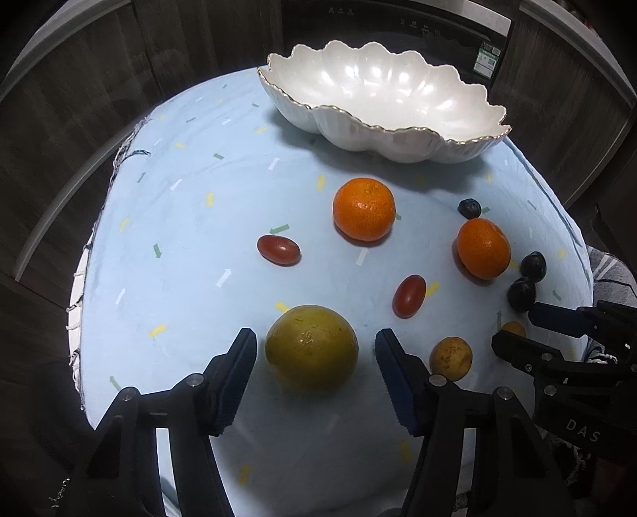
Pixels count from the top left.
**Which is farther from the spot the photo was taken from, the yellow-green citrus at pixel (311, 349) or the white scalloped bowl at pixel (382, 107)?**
The white scalloped bowl

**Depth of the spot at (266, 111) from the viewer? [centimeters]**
25.1 cm

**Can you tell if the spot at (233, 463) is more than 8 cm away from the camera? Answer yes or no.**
Yes

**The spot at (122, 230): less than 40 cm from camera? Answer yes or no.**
Yes

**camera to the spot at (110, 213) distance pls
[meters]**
0.183 m

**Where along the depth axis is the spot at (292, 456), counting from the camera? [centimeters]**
11.0 cm

